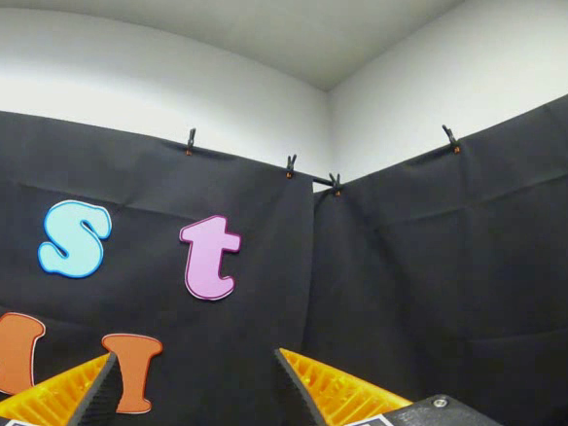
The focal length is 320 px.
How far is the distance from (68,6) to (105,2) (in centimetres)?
33.6

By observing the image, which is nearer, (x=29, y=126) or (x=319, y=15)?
(x=29, y=126)

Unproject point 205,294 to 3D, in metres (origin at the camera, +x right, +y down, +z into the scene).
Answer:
(-0.219, 0.269, 0.857)

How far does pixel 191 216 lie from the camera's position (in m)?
0.914

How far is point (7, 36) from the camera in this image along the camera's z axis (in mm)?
1164

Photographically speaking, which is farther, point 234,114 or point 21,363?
point 234,114

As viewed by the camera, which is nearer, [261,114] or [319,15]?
[319,15]

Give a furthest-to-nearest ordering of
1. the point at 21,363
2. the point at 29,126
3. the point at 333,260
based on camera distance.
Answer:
1. the point at 333,260
2. the point at 29,126
3. the point at 21,363

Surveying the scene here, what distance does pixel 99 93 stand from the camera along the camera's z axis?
1.543 meters

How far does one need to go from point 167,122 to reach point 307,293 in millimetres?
1432

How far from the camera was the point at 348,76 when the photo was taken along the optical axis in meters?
2.313

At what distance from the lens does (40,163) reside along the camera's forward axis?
717mm

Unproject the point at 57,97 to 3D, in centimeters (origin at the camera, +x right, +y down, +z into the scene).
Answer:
(-129.1, -82.0, 138.5)

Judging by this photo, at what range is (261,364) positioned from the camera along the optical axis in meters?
0.887

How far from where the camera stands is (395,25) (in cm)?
162.3

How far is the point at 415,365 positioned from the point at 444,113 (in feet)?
4.243

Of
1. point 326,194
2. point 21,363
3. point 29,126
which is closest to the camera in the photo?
point 21,363

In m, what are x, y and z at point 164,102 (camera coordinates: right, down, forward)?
(-0.723, -0.816, 1.780)

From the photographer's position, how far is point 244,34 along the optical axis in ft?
6.474

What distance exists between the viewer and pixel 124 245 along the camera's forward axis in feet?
2.555

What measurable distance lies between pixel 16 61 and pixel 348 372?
257.1 centimetres

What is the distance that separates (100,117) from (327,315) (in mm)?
1685

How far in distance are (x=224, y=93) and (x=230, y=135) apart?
379 mm
